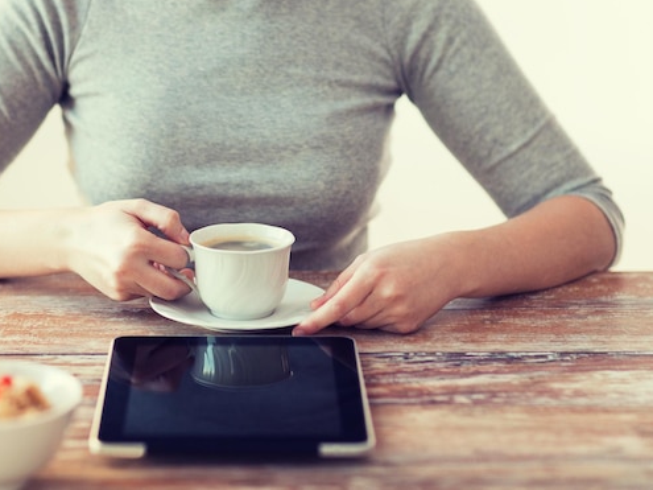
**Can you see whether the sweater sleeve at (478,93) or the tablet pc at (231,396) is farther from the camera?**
In terms of distance to the camera, between the sweater sleeve at (478,93) and the tablet pc at (231,396) the larger belongs to the sweater sleeve.

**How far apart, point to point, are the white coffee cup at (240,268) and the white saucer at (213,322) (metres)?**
The straight-line distance between the white coffee cup at (240,268) and the white saucer at (213,322) is 0.05 m.

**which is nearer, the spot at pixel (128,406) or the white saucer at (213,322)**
Weighing the spot at pixel (128,406) against the white saucer at (213,322) for camera distance, the nearer is the spot at pixel (128,406).

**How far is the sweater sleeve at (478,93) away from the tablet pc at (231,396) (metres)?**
From the sweater sleeve at (478,93) to the tablet pc at (231,396) it is 0.56 m.

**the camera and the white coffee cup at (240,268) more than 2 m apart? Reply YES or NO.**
NO

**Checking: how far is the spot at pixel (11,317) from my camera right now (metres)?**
The estimated depth of the spot at pixel (11,317) from the camera is 1.31 m.

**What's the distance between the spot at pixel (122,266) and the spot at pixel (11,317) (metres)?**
As the crow flies, the spot at pixel (122,266) to the spot at pixel (11,317) is 0.10 m.

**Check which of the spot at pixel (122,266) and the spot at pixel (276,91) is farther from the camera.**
Comparing the spot at pixel (276,91) and the spot at pixel (122,266), the more distant object is the spot at pixel (276,91).

